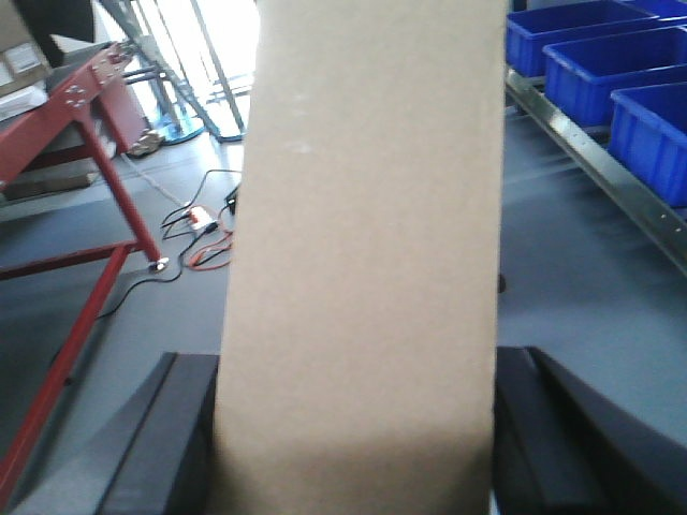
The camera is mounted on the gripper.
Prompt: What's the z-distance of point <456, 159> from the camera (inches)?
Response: It's about 3.5 inches away.

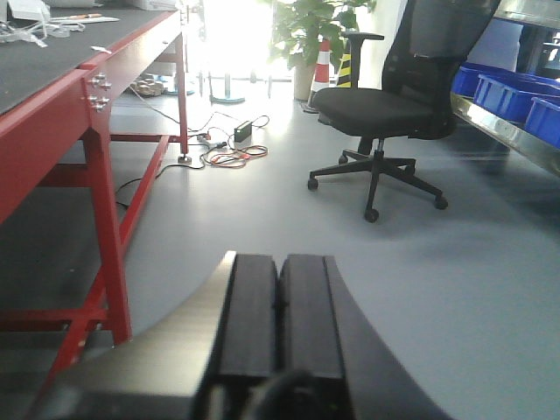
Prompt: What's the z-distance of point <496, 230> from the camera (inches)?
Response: It's about 73.5 inches away.

